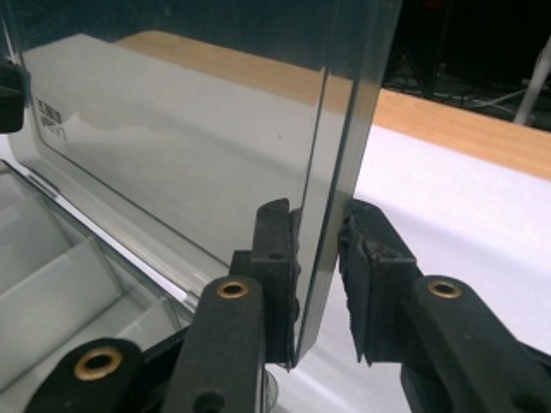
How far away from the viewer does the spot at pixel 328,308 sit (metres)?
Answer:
0.175 m.
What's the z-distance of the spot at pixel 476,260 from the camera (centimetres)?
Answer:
18.9 cm.
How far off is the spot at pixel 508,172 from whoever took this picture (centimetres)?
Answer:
23.7 cm.
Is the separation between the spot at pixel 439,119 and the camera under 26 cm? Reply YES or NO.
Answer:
NO.
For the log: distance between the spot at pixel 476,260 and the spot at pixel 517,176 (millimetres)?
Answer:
84 mm.
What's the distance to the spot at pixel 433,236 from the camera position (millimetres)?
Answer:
202 mm.
